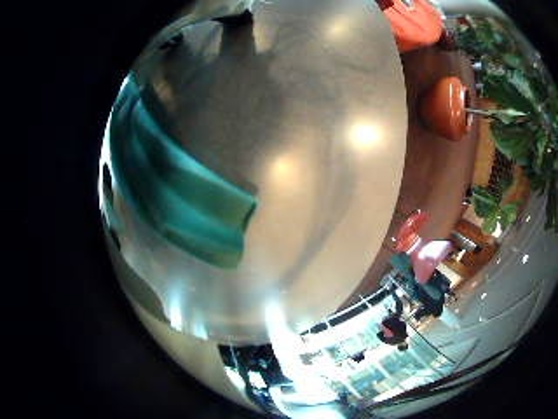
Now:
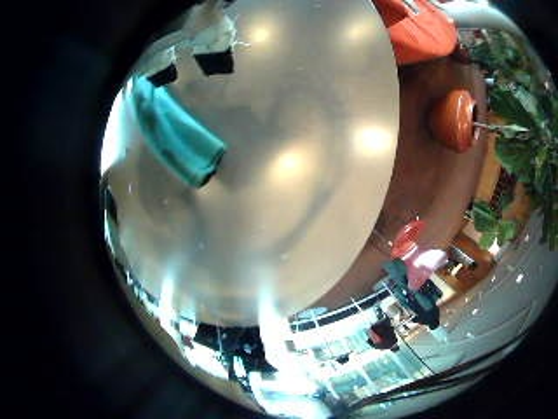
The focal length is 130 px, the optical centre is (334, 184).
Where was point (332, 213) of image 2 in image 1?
[335, 243]
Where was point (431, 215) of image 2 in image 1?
[431, 205]
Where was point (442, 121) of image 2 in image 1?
[434, 110]
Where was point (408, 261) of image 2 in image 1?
[413, 253]
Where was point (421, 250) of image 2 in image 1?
[424, 242]
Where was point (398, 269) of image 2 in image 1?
[403, 263]
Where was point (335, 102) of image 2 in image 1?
[325, 93]
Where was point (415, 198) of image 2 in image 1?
[414, 189]
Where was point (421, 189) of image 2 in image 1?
[418, 180]
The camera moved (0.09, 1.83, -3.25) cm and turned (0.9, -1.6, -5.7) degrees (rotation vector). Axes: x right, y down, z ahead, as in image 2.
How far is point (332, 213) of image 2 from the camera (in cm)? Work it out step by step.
Same point in image 1: (335, 243)
Lens distortion: small
Corrected for the turn = (335, 243) rotated by (-0.9, 1.6, 5.7) degrees = (333, 245)
Parallax in y = 245 - 213 = 32 px
Pixels from centre = 245 - 184 = 61 px
Depth = (focal length · move down - pixels from centre · move ahead) / parallax = (130 · 1.83 - 61 · (-3.25)) / 32 = (237.9 - (-198.25)) / 32 = 436.15 / 32 = 13.6 cm
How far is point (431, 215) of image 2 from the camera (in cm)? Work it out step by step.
Same point in image 1: (431, 205)
Lens distortion: too large to triangulate
Depth ≈ 201.1 cm
